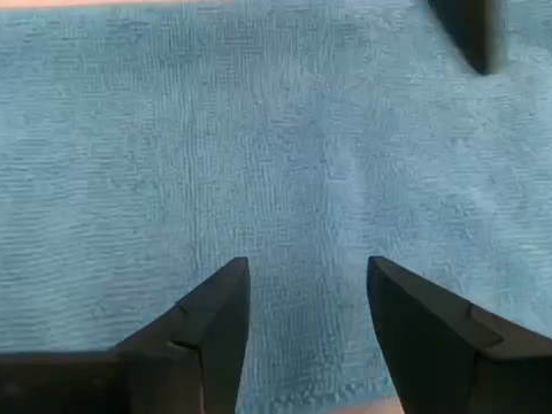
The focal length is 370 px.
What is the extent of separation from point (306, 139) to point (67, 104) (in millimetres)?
95

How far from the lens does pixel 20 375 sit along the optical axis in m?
0.035

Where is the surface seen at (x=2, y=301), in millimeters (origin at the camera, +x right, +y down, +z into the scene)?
(-87, 30, 117)

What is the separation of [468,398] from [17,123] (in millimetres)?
165

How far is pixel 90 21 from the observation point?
0.158 metres

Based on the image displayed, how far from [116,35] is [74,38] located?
17 mm

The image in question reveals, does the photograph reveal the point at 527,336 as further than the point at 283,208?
No

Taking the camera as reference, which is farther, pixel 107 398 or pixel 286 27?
pixel 286 27

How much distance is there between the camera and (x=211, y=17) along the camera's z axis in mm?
163

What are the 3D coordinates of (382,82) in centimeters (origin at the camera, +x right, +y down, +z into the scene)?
(4.6, -5.4, 16.1)

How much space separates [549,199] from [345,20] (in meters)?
0.115

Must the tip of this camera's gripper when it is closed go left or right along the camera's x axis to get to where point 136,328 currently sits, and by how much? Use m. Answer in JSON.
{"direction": "left", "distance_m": 0.054}

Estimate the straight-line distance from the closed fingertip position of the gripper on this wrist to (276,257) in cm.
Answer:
2.4

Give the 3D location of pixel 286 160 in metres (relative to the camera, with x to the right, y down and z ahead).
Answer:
(0.004, -0.018, 0.146)

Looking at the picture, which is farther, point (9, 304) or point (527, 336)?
point (9, 304)

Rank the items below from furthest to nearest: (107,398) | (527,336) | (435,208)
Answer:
1. (435,208)
2. (527,336)
3. (107,398)

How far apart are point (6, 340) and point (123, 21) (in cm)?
13.1

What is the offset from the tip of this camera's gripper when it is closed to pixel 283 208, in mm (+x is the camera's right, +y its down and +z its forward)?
(-7, -18, 29)

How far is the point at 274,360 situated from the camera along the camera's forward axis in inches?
4.65

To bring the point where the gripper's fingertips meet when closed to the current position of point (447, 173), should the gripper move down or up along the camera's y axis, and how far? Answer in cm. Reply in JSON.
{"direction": "up", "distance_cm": 3.3}

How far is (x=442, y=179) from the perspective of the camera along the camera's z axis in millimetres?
149

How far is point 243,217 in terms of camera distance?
0.444 feet

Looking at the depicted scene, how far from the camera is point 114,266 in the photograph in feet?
0.410

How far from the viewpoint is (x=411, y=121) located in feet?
0.513

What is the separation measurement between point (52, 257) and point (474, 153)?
165 millimetres

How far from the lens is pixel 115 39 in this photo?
0.157m

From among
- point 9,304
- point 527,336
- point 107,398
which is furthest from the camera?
point 9,304
